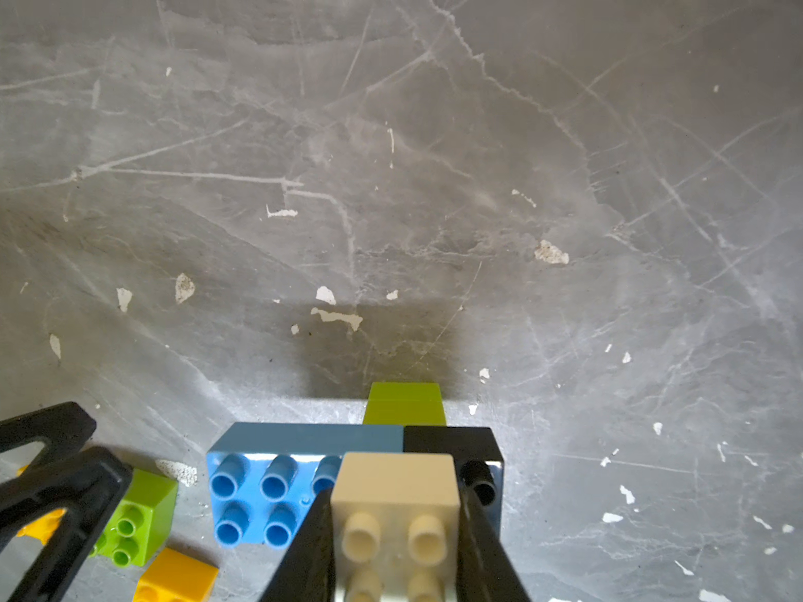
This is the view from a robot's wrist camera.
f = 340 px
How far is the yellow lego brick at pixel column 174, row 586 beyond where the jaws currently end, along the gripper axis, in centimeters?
3.3
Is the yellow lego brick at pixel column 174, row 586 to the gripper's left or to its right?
left
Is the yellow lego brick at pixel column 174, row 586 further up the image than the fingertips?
no
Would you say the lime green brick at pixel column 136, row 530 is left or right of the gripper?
left
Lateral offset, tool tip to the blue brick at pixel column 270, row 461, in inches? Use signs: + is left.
+1.6
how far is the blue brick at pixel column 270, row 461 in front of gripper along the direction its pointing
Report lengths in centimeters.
1.6
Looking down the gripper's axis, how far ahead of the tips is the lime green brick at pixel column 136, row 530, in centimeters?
3.7
